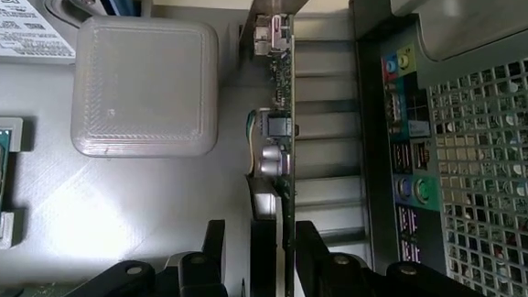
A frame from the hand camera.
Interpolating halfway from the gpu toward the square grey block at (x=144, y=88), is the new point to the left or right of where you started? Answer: Left.
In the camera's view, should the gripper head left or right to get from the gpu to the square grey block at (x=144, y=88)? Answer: Left.
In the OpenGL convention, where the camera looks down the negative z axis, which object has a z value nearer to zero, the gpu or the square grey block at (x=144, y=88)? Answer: The square grey block.
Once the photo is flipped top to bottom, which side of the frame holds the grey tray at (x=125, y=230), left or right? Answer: Left.
